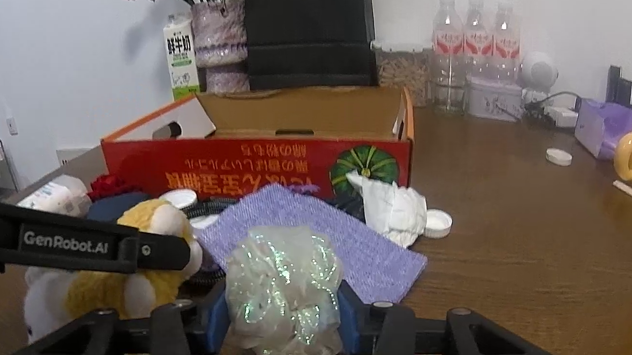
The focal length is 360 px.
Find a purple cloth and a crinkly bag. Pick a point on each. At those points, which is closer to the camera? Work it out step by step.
Purple cloth: at (380, 269), depth ≈ 24.1 cm
Crinkly bag: at (283, 273), depth ≈ 13.2 cm
Compare the depths: 13.2 < 24.1
Closer: crinkly bag
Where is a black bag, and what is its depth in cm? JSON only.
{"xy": [307, 1], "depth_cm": 62.9}
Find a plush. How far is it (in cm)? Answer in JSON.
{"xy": [58, 297], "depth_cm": 14.4}
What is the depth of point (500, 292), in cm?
21.4
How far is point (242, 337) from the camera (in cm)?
12.3
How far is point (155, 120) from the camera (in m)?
0.463
